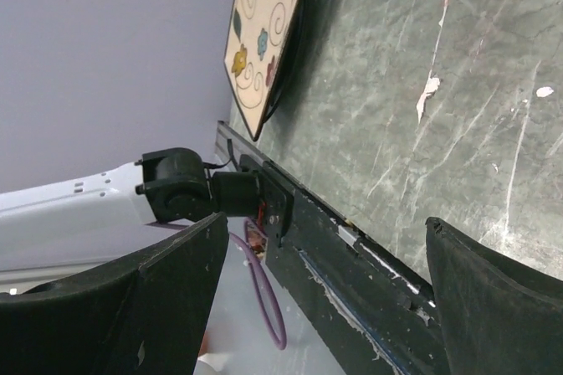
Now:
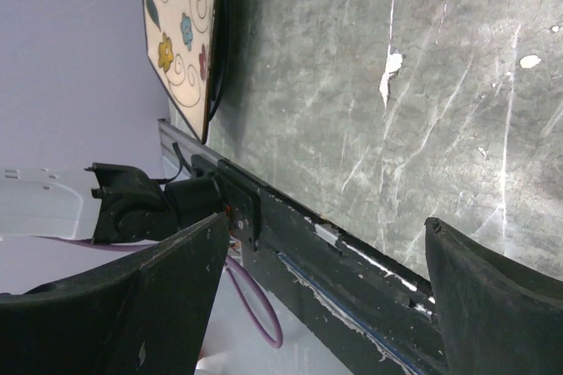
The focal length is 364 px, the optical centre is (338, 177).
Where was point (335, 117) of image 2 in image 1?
[374, 129]
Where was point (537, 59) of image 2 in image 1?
[550, 90]
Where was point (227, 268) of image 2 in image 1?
[249, 263]
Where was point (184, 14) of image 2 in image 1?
[263, 29]
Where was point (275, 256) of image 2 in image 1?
[297, 253]
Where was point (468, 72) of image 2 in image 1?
[493, 97]
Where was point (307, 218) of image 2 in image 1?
[332, 219]
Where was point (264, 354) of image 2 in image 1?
[266, 352]
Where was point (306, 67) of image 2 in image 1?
[357, 84]
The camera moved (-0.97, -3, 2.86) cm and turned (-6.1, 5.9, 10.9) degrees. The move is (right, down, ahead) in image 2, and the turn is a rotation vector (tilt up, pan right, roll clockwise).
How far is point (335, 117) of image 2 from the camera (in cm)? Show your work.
In image 1: (374, 129)
Lens distortion: small
Without the rotation = (374, 129) rotated by (6.1, -5.9, -10.9) degrees = (323, 87)
Parallax in y = 87 - 117 = -30 px
Pixels from centre = 87 - 177 = -90 px
Depth = (focal length * move down - pixels from centre * move ahead) / parallax = (364 * (-3) - (-90) * 2.86) / (-30) = (-1092 - (-257.4)) / (-30) = -834.6 / (-30) = 27.8 cm
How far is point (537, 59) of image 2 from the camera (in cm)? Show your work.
In image 1: (550, 90)
Lens distortion: small
Without the rotation = (550, 90) rotated by (6.1, -5.9, -10.9) degrees = (486, 19)
Parallax in x = 486 - 537 = -51 px
Pixels from centre = 486 - 338 = 148 px
Depth = (focal length * move right - pixels from centre * move ahead) / parallax = (364 * (-0.97) - 148 * 2.86) / (-51) = (-353.08 - 423.28) / (-51) = -776.36 / (-51) = 15.2 cm
